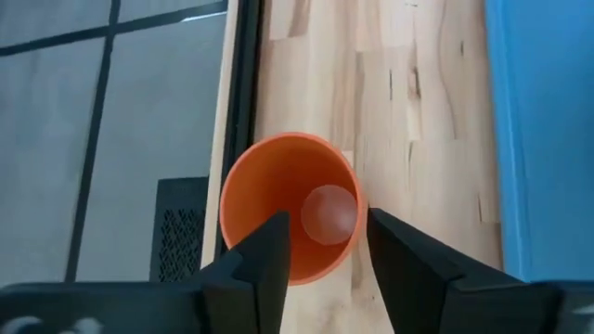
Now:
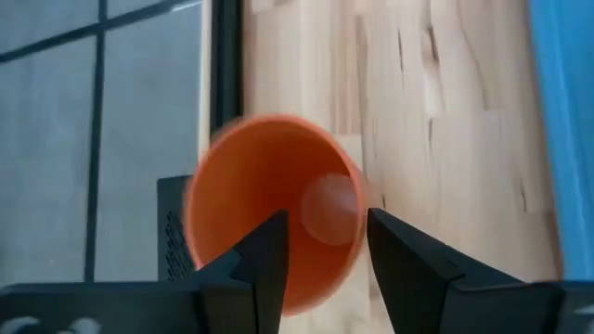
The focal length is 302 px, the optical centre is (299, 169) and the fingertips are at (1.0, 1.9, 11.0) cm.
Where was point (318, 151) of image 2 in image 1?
[325, 164]
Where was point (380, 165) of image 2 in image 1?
[368, 177]
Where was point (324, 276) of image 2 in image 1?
[315, 270]
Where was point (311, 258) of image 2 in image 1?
[304, 255]
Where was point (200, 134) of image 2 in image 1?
[216, 141]
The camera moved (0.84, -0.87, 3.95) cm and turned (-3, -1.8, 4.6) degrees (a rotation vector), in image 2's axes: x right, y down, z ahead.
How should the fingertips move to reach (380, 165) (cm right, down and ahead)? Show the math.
Match in image 1: (368, 177)
Lens distortion: small
Corrected for the turn = (368, 177) rotated by (3, 1.8, -4.6) degrees = (378, 155)
Shift in y = 155 - 165 = -10 px
Pixels from centre = 155 - 169 = -14 px
Depth = (focal length · move down - pixels from centre · move ahead) / shift = (302 · (-0.87) - (-14) · 3.95) / (-10) = (-262.74 - (-55.3)) / (-10) = -207.44 / (-10) = 20.7 cm
Right of the camera = (x - centre x) · depth / focal length = (380 - 299) · 20.7 / 302 = 5.6 cm
Down from the camera = (y - centre y) · depth / focal length = (165 - 169) · 20.7 / 302 = -0.3 cm
From the fingertips = (right, down, depth) - fingertips = (5.6, -0.3, 20.7) - (1.0, 1.9, 11.0) = (4.6, -2.2, 9.7) cm
Would closing now pinch that exact spot? no
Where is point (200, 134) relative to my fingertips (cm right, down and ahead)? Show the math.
Match in image 1: (216, 141)
Lens distortion: small
Corrected for the turn = (216, 141) rotated by (3, 1.8, -4.6) degrees = (223, 132)
Shift in x = 223 - 200 = 23 px
Pixels from centre = 223 - 299 = -76 px
Depth = (focal length · move right - pixels from centre · move ahead) / shift = (302 · 0.84 - (-76) · 3.95) / 23 = (253.68 - (-300.2)) / 23 = 553.88 / 23 = 24.1 cm
Right of the camera = (x - centre x) · depth / focal length = (200 - 299) · 24.1 / 302 = -7.9 cm
Down from the camera = (y - centre y) · depth / focal length = (134 - 169) · 24.1 / 302 = -2.8 cm
From the fingertips = (right, down, depth) - fingertips = (-7.9, -2.8, 24.1) - (1.0, 1.9, 11.0) = (-8.9, -4.7, 13.1) cm
Would closing now pinch that exact spot? no
